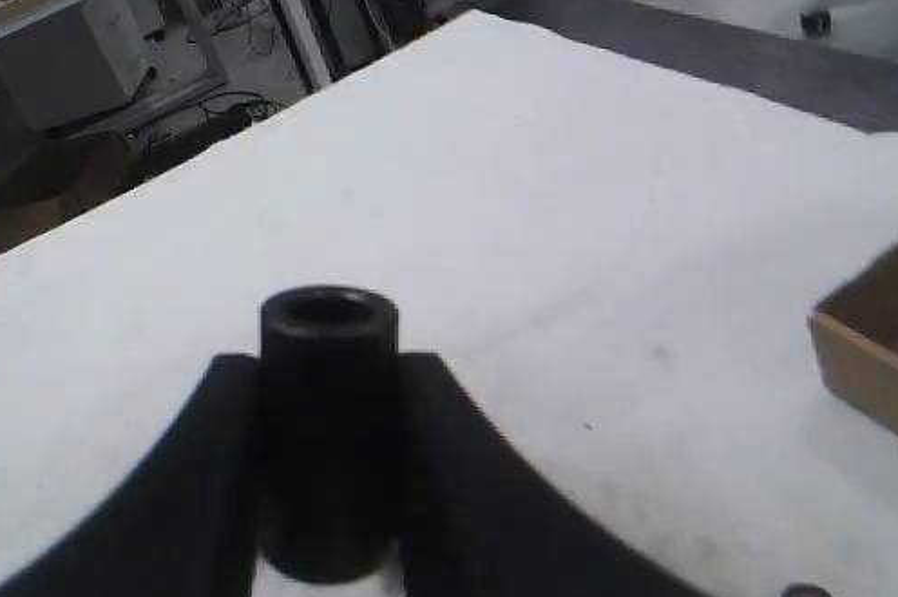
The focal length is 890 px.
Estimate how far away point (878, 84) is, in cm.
54.2
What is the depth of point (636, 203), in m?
0.522
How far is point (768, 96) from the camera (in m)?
0.570
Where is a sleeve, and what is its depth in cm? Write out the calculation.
Location: (326, 440)
Edges: (332, 286), (332, 585)
Apparent size = 585 − 286 = 299 px
Real size ≈ 3.6 cm
Depth = focal length × real size ÷ apparent size = 890 × 3.6 ÷ 299 = 10.7 cm
